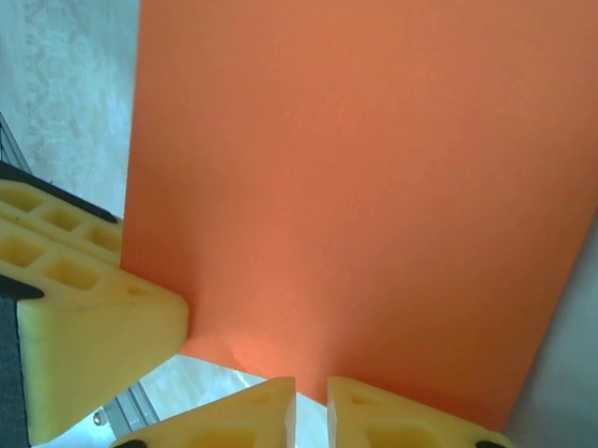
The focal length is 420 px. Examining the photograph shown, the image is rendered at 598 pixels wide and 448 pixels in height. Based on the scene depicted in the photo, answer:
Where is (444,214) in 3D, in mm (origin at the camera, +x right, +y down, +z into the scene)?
(26, -2, 74)

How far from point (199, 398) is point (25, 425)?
10.9 centimetres

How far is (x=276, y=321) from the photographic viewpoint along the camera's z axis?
9.5cm

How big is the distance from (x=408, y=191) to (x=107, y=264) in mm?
77

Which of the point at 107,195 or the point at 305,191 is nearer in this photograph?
the point at 305,191

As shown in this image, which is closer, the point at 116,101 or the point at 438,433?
the point at 438,433

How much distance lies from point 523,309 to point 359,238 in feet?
0.103

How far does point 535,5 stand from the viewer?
0.062 meters

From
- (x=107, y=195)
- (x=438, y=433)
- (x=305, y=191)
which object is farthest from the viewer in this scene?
(x=107, y=195)

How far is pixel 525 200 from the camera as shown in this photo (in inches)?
2.67

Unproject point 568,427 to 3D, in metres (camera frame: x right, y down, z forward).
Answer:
(0.047, 0.036, 0.071)

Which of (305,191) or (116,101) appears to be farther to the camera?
(116,101)

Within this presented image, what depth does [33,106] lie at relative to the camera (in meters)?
0.370

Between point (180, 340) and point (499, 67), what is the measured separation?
92mm

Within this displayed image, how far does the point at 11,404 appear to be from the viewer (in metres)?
0.077

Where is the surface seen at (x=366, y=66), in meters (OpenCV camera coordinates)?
(0.012, -0.028, 0.076)

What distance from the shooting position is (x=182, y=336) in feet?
0.348

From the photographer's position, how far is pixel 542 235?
0.068 meters

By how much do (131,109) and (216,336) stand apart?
14.4cm

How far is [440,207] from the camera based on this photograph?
0.074 metres

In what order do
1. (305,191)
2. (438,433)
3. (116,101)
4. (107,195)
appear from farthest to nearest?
(107,195)
(116,101)
(305,191)
(438,433)

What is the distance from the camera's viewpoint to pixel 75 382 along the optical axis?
8.2 cm
